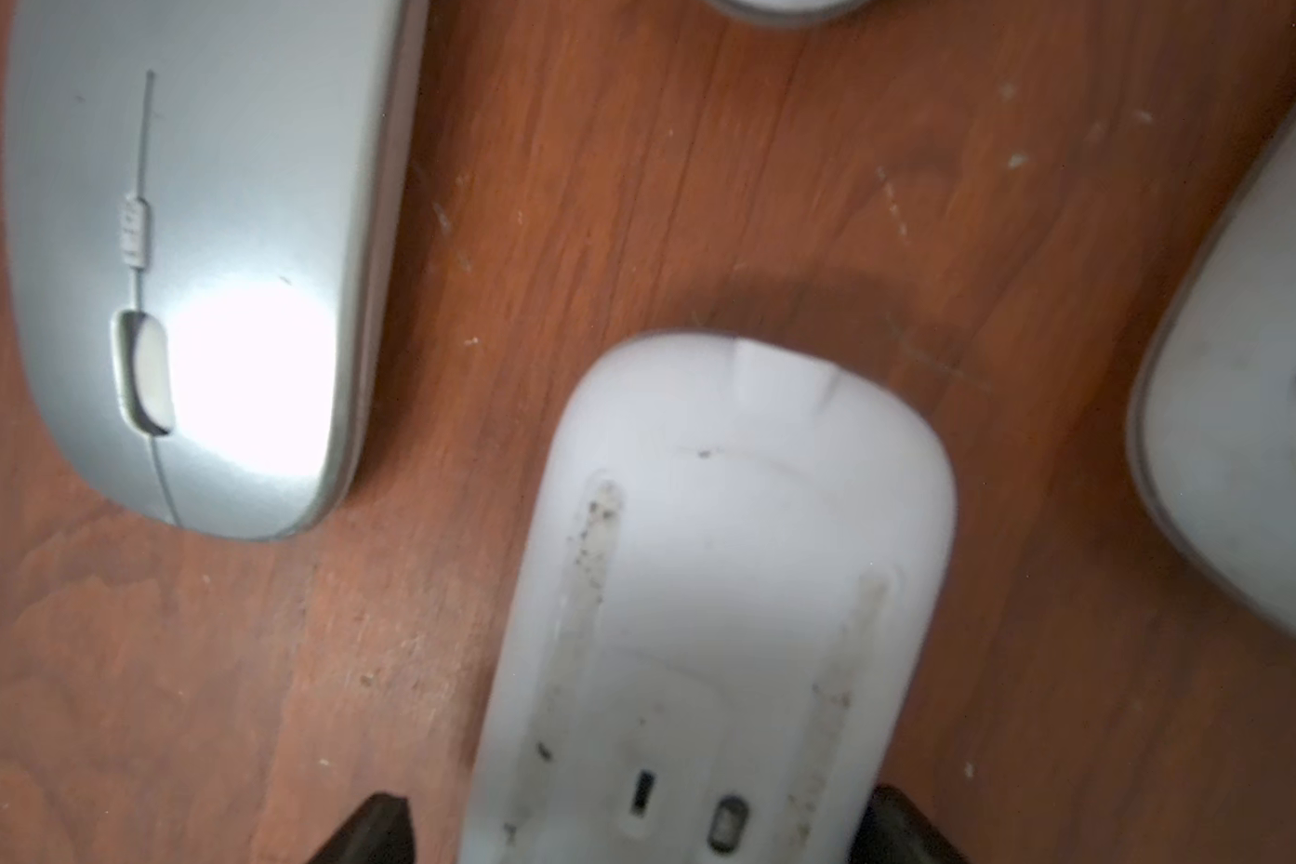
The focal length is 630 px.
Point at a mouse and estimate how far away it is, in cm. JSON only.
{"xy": [210, 85], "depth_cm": 8.8}
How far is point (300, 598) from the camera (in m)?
0.11
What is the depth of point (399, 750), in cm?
11.4
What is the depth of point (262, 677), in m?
0.12
